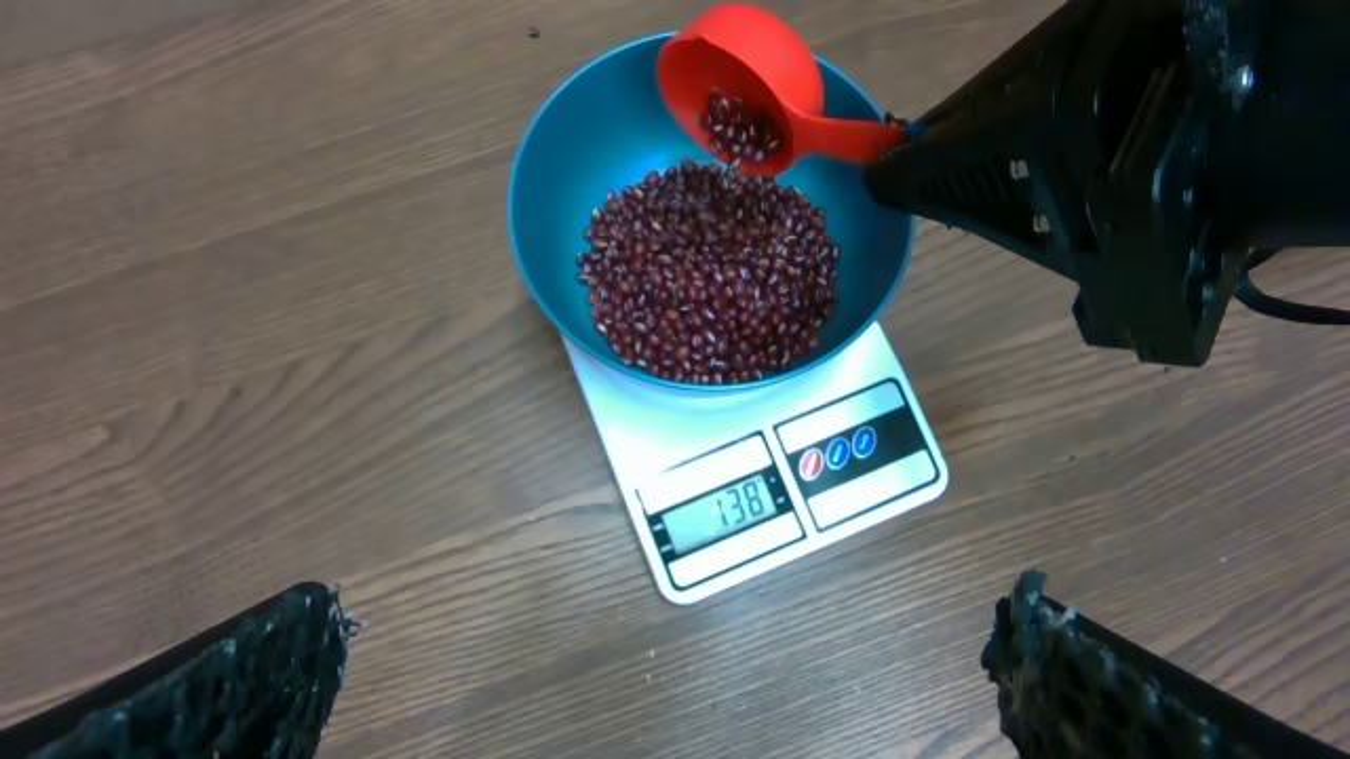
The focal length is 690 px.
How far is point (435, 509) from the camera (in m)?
0.345
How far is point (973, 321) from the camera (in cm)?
37.5
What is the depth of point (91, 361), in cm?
36.8
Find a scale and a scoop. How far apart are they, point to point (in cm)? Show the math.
Scale: at (766, 471), depth: about 33.2 cm
Scoop: at (739, 53), depth: about 22.8 cm
Offset across the image: about 15.4 cm
Depth offset = 33.2 - 22.8 = 10.4 cm
Total distance = sqrt(offset across the image^2 + depth offset^2) = sqrt(15.4^2 + 10.4^2) = 18.6 cm
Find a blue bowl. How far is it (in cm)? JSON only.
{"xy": [602, 135], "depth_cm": 32.4}
